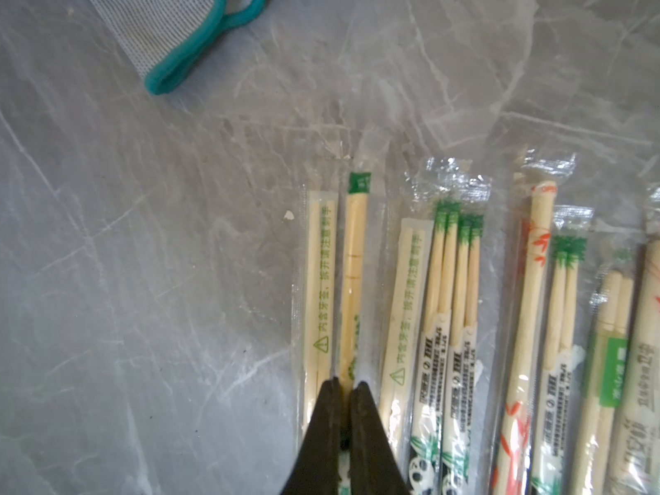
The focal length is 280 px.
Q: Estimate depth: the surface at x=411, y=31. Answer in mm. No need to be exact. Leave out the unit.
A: 119
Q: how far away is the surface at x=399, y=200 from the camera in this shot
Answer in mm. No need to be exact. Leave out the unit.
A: 122
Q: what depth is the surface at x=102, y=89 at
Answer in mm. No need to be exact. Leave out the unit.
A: 133
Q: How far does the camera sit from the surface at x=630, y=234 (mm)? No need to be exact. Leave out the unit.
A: 114
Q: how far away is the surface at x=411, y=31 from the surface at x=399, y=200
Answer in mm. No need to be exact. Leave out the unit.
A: 70
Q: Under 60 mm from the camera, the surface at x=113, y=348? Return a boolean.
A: false
